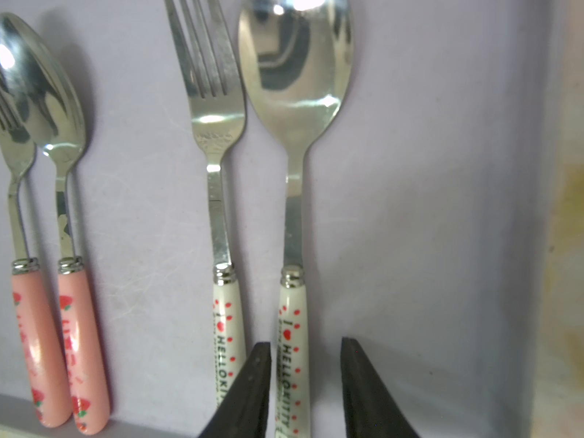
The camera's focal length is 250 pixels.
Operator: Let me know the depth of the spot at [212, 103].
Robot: The distance from the camera to the spot at [212, 103] comes out to 9 cm.
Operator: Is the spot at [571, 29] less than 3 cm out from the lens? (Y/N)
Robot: N.
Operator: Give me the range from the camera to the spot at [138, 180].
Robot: Measured from the camera, the spot at [138, 180] is 11 cm away.
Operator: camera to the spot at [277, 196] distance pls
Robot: The distance from the camera to the spot at [277, 196] is 9 cm.
